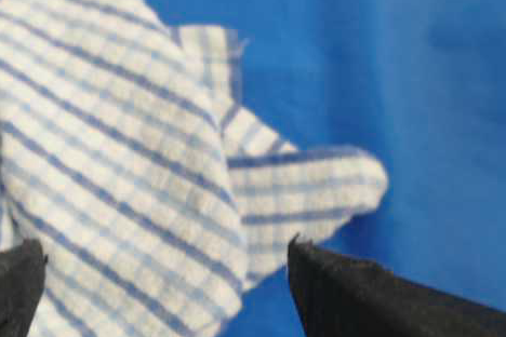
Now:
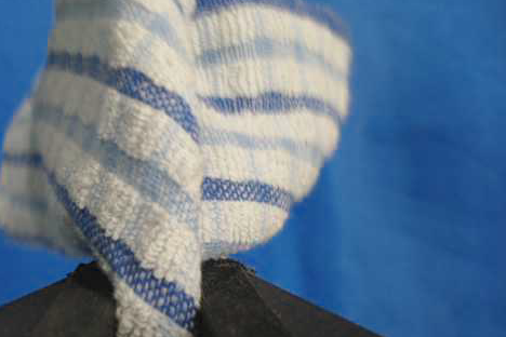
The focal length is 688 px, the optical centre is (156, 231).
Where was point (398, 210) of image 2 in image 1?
[466, 131]
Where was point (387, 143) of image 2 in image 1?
[451, 46]
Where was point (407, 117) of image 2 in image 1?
[475, 13]
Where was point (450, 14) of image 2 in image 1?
out of view
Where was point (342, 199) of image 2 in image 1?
[392, 117]
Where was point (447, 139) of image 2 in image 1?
out of view
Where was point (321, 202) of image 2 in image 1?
[365, 121]
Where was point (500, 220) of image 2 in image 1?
out of view
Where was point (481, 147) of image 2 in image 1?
out of view
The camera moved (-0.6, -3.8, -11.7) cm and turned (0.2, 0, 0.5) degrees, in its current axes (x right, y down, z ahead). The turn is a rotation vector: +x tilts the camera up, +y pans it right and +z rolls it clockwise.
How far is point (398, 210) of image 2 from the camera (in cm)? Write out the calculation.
Match in image 1: (466, 131)
Lens distortion: small
Corrected for the turn = (466, 131) rotated by (-0.2, 0, -0.5) degrees = (465, 131)
Parallax in y = 131 - 210 = -79 px
Pixels from centre = 131 - 231 = -100 px
Depth = (focal length * move down - pixels from centre * move ahead) / parallax = (688 * (-3.8) - (-100) * (-11.7)) / (-79) = (-2614.4 - 1170) / (-79) = -3784.4 / (-79) = 47.9 cm
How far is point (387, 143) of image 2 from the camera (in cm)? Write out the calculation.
Match in image 1: (451, 46)
Lens distortion: small
Corrected for the turn = (451, 46) rotated by (-0.2, 0, -0.5) degrees = (449, 46)
Parallax in y = 46 - 143 = -97 px
Pixels from centre = 46 - 231 = -185 px
Depth = (focal length * move down - pixels from centre * move ahead) / parallax = (688 * (-3.8) - (-185) * (-11.7)) / (-97) = (-2614.4 - 2164.5) / (-97) = -4778.9 / (-97) = 49.3 cm
